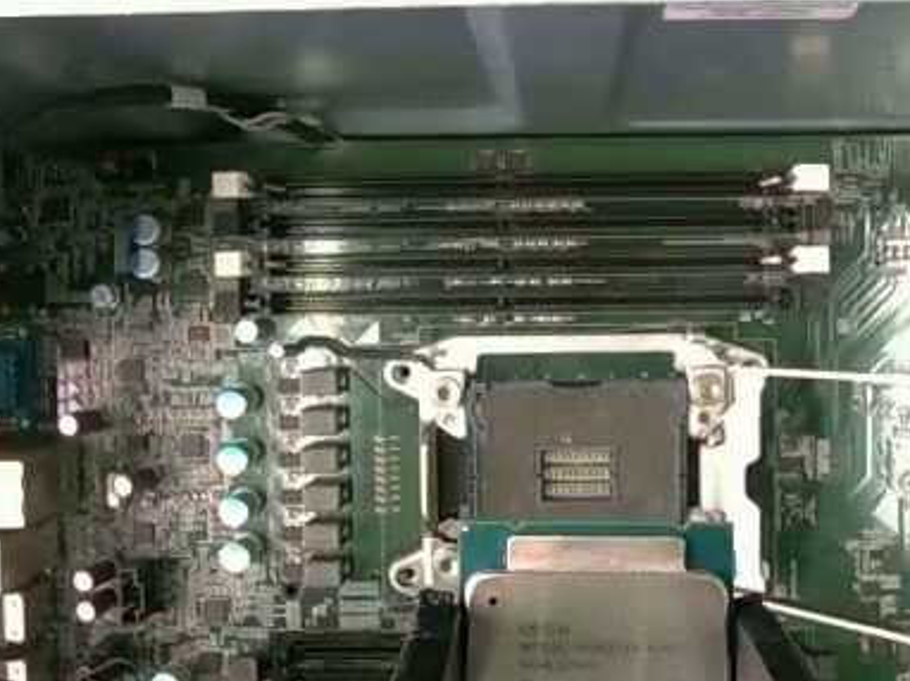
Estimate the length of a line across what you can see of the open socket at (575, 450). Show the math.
Physical size: about 6.3 cm
Endpoints: (460, 450), (694, 450)
Size in pixels = 694 - 460 = 234 px
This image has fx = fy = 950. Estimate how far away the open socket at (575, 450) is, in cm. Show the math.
Distance = focal length * physical size / size in pixels = 950 * 6.3 / 234 = 25.6 cm
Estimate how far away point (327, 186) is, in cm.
25.5
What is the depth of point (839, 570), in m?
0.258
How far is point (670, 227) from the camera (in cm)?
25.3
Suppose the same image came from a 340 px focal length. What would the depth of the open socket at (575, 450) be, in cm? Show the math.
Distance = focal length * physical size / size in pixels = 340 * 6.3 / 234 = 9.2 cm
